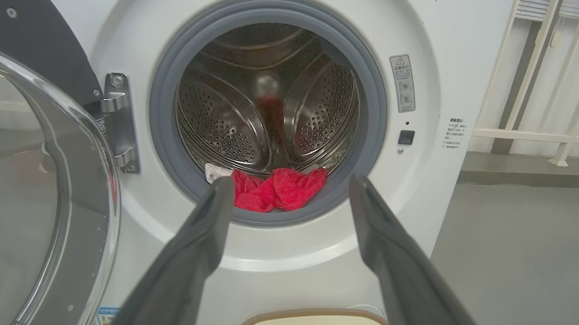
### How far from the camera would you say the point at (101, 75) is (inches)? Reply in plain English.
I'd say 13.2 inches.

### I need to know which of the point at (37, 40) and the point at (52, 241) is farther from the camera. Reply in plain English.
That's the point at (52, 241).

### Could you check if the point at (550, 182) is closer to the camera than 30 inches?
No

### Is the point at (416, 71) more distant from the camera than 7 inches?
Yes

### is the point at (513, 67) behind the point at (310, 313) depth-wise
Yes

